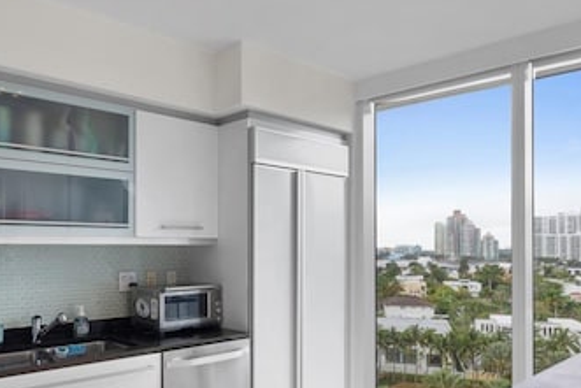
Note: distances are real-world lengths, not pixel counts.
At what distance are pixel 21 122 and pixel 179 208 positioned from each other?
3.11 ft

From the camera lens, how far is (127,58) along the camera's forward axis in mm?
2748

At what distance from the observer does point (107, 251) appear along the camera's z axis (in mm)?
3026

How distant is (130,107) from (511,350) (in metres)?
2.43

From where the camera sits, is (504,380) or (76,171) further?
(504,380)

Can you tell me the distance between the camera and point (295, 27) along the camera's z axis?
9.52ft

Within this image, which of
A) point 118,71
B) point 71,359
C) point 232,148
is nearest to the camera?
point 71,359

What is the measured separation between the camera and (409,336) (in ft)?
11.6

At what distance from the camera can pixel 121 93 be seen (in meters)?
2.72

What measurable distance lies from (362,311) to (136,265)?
5.00 feet

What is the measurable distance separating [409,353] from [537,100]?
1.65 meters

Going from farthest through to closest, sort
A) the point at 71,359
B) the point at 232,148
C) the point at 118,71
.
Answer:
the point at 232,148 > the point at 118,71 > the point at 71,359

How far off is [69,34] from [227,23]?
77cm

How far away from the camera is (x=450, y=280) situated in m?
3.39

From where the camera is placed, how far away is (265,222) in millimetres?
3141

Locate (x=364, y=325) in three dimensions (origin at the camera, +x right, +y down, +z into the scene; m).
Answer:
(0.48, 0.88, 3.64)

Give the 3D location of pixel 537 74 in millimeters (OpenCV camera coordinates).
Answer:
(1301, -622, 3158)

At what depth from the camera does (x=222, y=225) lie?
320 cm

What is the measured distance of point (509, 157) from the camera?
320 cm

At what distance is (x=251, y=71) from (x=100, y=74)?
2.75ft

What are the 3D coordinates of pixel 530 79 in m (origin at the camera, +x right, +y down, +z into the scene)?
(1.26, -0.59, 3.13)

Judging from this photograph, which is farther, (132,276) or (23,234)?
(132,276)
